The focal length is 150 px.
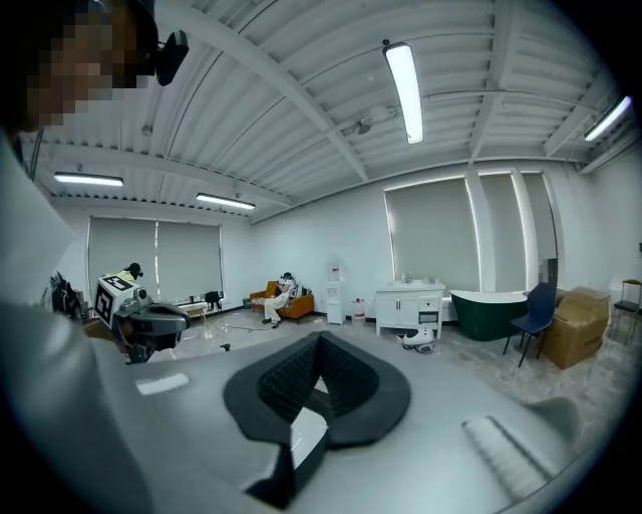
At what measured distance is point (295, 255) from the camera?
13.094 ft

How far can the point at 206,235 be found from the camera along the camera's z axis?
3.921m

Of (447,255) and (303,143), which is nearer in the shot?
(303,143)

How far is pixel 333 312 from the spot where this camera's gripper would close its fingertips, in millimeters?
3175

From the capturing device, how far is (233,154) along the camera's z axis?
183.5cm

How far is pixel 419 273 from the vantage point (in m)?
2.543

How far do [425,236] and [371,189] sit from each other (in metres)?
1.448

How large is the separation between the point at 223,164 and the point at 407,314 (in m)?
3.820

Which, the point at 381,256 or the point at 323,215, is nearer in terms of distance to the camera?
the point at 381,256

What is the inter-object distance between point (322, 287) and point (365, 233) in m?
1.598

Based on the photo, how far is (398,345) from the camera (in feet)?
6.273

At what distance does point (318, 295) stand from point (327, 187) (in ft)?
8.329

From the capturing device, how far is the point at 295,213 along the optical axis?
157.41 inches

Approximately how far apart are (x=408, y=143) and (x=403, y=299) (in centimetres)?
218.1

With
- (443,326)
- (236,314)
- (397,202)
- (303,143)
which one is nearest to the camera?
(303,143)

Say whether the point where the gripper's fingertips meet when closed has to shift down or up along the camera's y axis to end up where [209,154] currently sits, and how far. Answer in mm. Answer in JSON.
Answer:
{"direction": "up", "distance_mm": 1577}

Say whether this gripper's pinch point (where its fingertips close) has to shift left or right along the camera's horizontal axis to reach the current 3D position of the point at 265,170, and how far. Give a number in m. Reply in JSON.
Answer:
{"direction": "left", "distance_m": 0.965}

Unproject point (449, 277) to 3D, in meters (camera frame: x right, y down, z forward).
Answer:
(2.380, 0.372, 2.252)

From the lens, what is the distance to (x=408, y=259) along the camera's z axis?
8.685ft

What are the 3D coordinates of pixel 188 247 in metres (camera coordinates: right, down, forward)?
(-3.705, -0.275, 3.491)

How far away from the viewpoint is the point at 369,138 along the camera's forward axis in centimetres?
181.0

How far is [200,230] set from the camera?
148.70 inches

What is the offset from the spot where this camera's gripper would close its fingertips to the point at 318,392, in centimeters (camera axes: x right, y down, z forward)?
(0.3, 51.6, 40.9)

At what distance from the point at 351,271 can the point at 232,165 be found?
3.026 meters

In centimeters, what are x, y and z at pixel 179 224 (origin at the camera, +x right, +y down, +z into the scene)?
(-392.6, -92.0, 329.6)

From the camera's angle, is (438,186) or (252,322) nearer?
(438,186)

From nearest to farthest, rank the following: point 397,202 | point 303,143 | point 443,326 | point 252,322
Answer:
point 303,143
point 443,326
point 397,202
point 252,322
